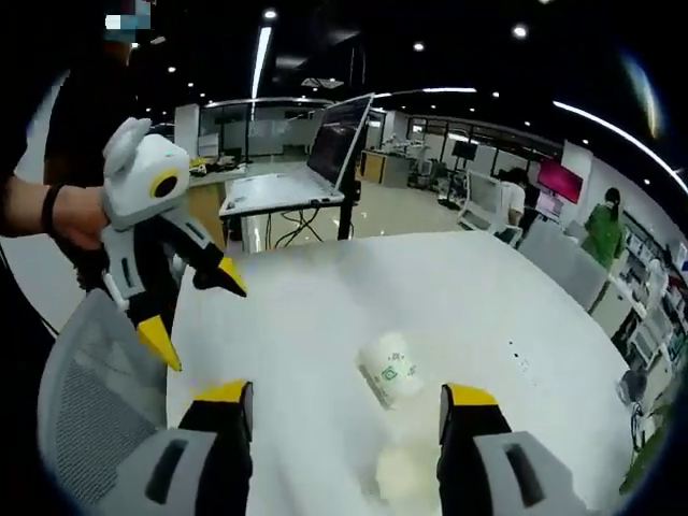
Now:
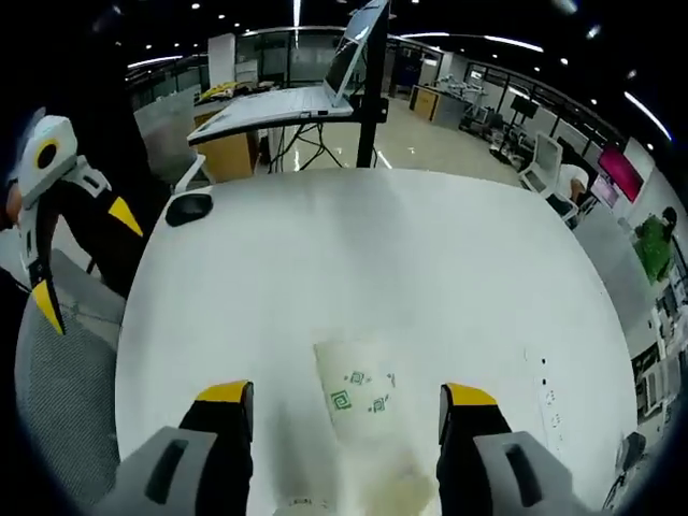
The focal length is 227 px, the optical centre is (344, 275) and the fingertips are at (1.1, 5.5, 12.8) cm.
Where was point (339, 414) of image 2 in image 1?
[389, 383]
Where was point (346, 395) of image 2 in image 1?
[392, 368]
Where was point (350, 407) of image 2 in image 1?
[396, 376]
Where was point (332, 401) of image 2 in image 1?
[383, 376]
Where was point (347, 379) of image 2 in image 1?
[390, 359]
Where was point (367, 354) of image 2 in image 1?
[397, 343]
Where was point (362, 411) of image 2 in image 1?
[404, 376]
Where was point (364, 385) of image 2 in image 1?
[401, 360]
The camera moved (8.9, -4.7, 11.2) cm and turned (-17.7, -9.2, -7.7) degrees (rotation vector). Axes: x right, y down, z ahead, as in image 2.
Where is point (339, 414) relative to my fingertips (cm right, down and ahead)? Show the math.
Match in image 1: (389, 383)
Lens distortion: significant, but it mostly cancels in the depth
Without the rotation = (389, 383) rotated by (17.7, 9.2, 7.7) degrees = (413, 315)
Parallax in y = 315 - 414 = -99 px
Pixels from centre = 315 - 275 = 40 px
Depth = (focal length * move down - pixels from centre * move ahead) / parallax = (227 * (-4.7) - 40 * 11.2) / (-99) = (-1066.9 - 448) / (-99) = -1514.9 / (-99) = 15.3 cm
Right of the camera ≈ -0.4 cm
Down from the camera ≈ 10.8 cm
Offset = (right, down, depth) - fingertips = (-0.4, 10.8, 15.3) - (1.1, 5.5, 12.8) = (-1.5, 5.3, 2.5) cm
Would the fingertips close on that exact spot? no
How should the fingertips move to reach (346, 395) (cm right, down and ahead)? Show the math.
Match in image 1: (392, 368)
Lens distortion: small
Without the rotation = (392, 368) rotated by (17.7, 9.2, 7.7) degrees = (418, 303)
Parallax in y = 303 - 395 = -92 px
Pixels from centre = 303 - 275 = 28 px
Depth = (focal length * move down - pixels from centre * move ahead) / parallax = (227 * (-4.7) - 28 * 11.2) / (-92) = (-1066.9 - 313.6) / (-92) = -1380.5 / (-92) = 15.0 cm
Right of the camera ≈ 0.2 cm
Down from the camera ≈ 8.7 cm
Offset = (right, down, depth) - fingertips = (0.2, 8.7, 15.0) - (1.1, 5.5, 12.8) = (-0.9, 3.2, 2.2) cm
Would the fingertips close on that exact spot? no
